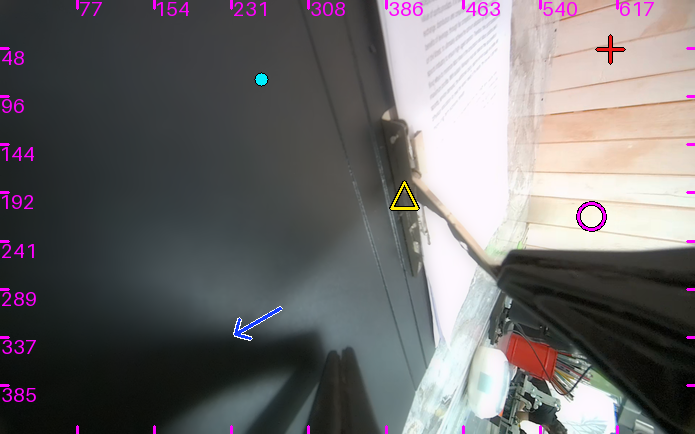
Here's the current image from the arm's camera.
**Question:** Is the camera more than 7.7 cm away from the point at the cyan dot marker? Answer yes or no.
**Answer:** No.

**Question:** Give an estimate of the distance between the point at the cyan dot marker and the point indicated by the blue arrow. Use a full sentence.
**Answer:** distance from the point at the cyan dot marker to the point indicated by the blue arrow is roughly 6.4 cm

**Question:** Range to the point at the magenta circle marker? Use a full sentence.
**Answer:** The range from the camera to the point at the magenta circle marker is 63.2 cm.

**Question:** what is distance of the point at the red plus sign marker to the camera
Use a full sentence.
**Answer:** The point at the red plus sign marker has a depth from the camera of 51.9 cm.

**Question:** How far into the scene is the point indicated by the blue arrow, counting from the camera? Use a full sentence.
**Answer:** The estimated depth of the point indicated by the blue arrow from the camera is 6.8 cm.

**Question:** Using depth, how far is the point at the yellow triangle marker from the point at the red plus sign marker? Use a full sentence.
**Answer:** The actual distance between the point at the yellow triangle marker and the point at the red plus sign marker is close to 75.8 cm.

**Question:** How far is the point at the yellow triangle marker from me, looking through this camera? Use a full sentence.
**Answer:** In this image, the depth of the point at the yellow triangle marker is roughly 11.4 cm.

